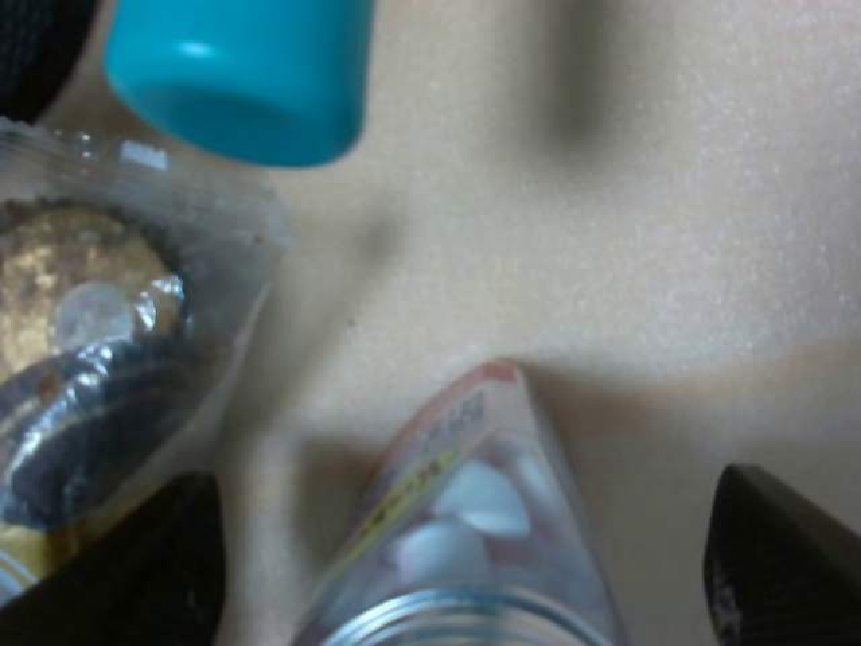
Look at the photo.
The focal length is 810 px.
Is moving up or moving down in the wrist cam view what aims the gripper at the bag near (94, 338)?
A: down B: up
Answer: B
You're trying to reach the bag near (94, 338). Move left or right?
A: left B: right
Answer: A
